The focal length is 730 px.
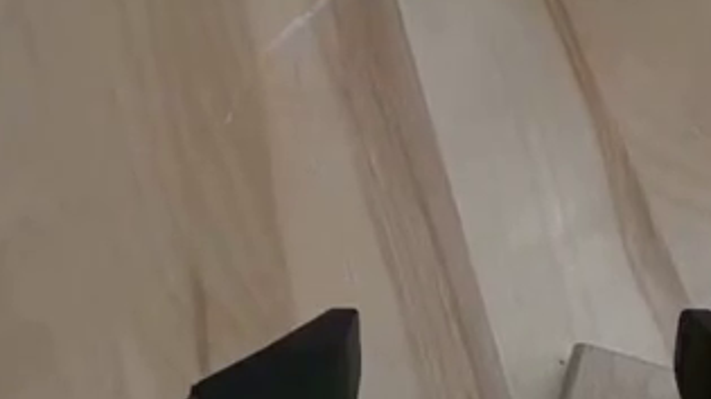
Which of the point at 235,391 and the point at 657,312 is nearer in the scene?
the point at 235,391

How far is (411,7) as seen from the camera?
223mm

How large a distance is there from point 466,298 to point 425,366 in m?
0.019

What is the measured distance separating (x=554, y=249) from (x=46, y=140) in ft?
0.506

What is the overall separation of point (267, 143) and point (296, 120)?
10 millimetres

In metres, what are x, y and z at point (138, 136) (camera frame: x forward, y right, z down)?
(0.225, -0.062, -0.018)

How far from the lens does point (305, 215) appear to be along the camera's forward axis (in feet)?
0.654

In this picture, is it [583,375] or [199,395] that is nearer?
[199,395]

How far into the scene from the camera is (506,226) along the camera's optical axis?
183 mm

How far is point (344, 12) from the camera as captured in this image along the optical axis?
22.8 cm

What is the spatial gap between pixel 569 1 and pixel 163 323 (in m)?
0.145

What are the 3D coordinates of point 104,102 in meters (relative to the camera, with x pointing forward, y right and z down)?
(0.234, -0.075, -0.029)

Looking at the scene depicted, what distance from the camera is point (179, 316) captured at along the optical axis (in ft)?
0.640

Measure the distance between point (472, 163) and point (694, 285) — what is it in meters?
0.064

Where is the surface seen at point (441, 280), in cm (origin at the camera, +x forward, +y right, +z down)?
(18.1, 2.2, 2.0)

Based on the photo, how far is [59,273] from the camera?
0.210 meters

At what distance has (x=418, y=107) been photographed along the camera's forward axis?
20.6 centimetres

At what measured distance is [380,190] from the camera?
0.197 metres

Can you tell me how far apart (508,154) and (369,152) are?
3.9 centimetres

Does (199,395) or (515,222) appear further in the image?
(515,222)

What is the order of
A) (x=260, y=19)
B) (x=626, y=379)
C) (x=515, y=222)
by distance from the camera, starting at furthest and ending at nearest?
(x=260, y=19)
(x=515, y=222)
(x=626, y=379)

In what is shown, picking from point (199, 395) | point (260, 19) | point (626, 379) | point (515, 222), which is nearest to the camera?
point (199, 395)

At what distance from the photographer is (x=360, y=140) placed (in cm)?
20.6
